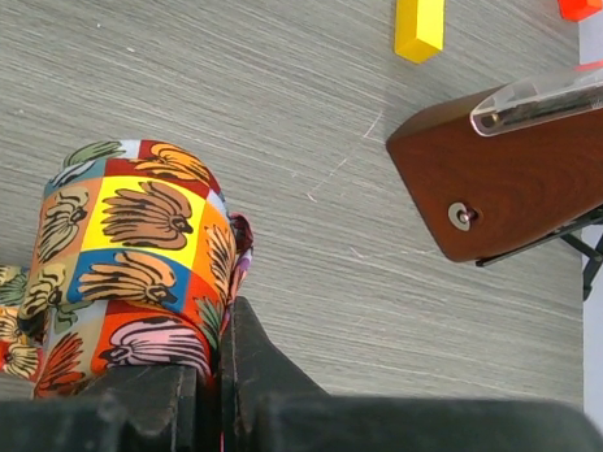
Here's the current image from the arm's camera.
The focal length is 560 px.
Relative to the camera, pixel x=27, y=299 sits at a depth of 0.108 m.
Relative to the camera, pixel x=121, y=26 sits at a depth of 0.318 m.
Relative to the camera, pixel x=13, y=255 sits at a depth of 0.261 m.
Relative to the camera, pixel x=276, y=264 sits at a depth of 0.345 m.
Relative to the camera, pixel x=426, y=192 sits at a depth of 0.409 m.
